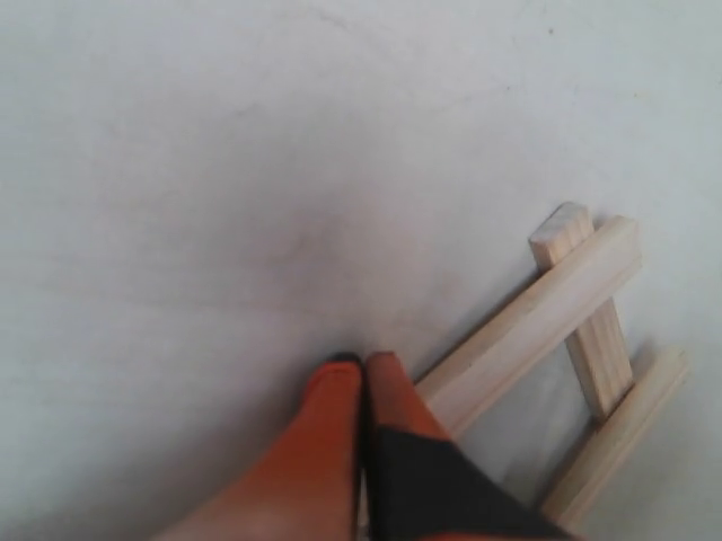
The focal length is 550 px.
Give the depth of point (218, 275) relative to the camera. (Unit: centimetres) 10.1 centimeters
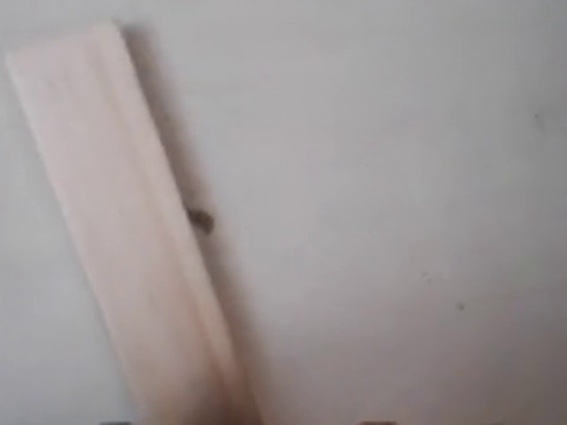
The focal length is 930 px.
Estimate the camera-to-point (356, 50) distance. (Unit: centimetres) 16.2 centimeters
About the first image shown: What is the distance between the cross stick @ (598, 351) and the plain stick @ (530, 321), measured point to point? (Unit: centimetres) 4.4 centimeters
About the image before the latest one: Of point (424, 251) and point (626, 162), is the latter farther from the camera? Yes
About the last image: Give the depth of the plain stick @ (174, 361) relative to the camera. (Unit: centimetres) 14.8 centimeters
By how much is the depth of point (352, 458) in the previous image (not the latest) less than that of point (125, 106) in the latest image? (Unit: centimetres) 6.9 centimeters
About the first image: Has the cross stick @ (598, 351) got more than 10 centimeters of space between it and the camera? Yes
